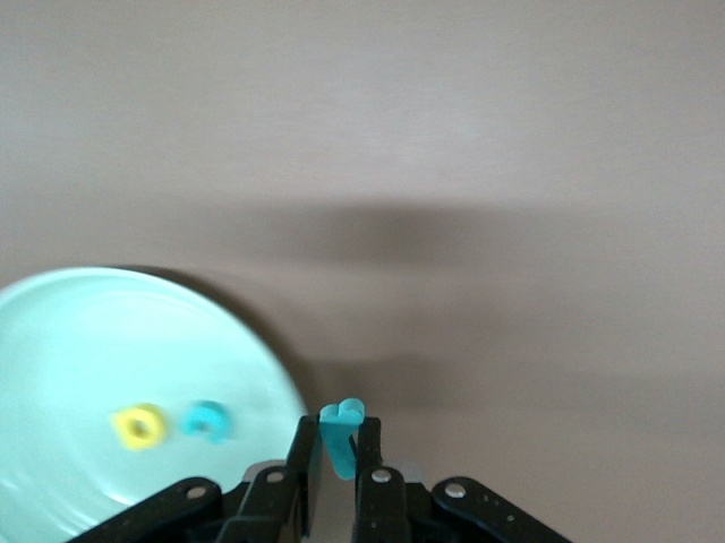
Going by depth from the camera, is pixel [118, 500] the nearer one relative to pixel [255, 78]? Yes or no?
No.
Depth of pixel [671, 362] from the viewer?
23.0 centimetres.
At what distance from the camera does pixel [244, 415] appear?
23.8 centimetres.
